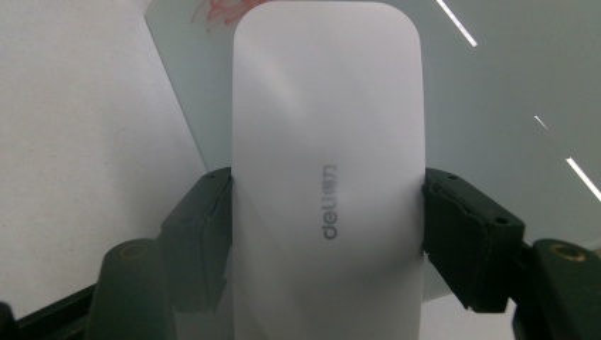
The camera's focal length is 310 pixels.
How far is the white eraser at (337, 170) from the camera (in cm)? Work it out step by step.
True size ≈ 5.4 cm
Edges: (233, 170), (424, 170)
Apparent size = 424 - 233 = 191 px
Depth = focal length · true size / apparent size = 310 · 5.4 / 191 = 8.8 cm
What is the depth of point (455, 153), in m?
0.111
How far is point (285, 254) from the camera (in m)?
0.081
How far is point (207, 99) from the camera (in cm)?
17.1
